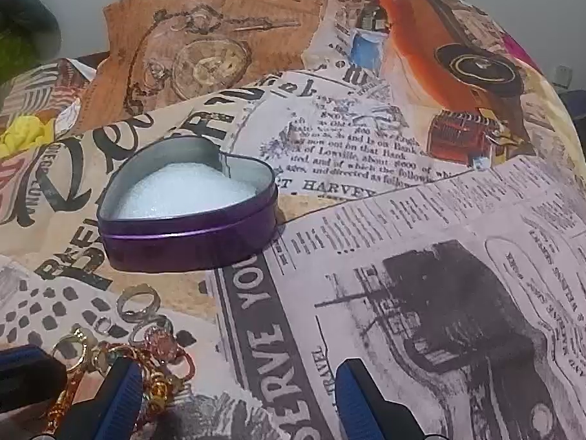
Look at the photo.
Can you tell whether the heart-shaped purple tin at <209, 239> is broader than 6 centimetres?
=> Yes
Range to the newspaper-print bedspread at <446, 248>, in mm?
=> 198 millimetres
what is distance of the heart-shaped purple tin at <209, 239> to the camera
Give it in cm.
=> 20.3 centimetres
